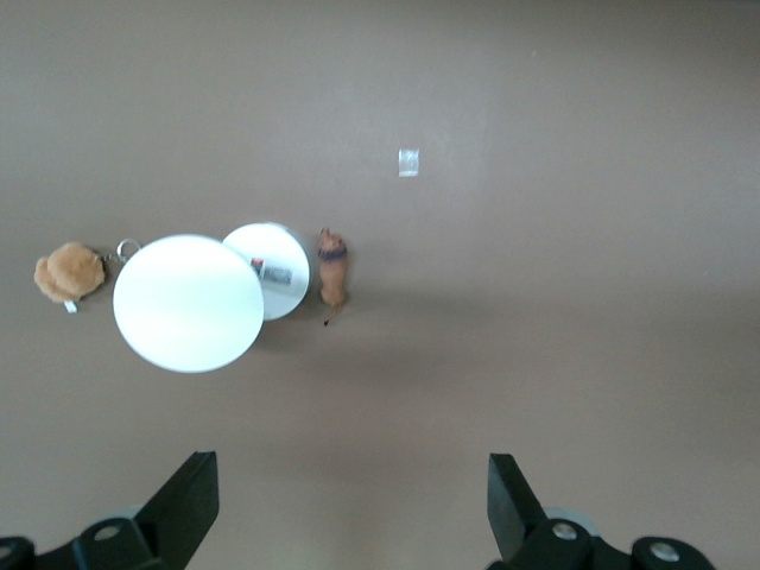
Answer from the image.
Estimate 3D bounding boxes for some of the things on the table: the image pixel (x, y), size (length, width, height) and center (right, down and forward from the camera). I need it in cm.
1. brown dog figurine: [333, 248]; [11.2, 2.9, 7.2]; [-5.5, -1.2, 55.8] cm
2. brown plush keychain: [73, 271]; [7.6, 6.8, 4.5]; [-38.0, -1.5, 57.2] cm

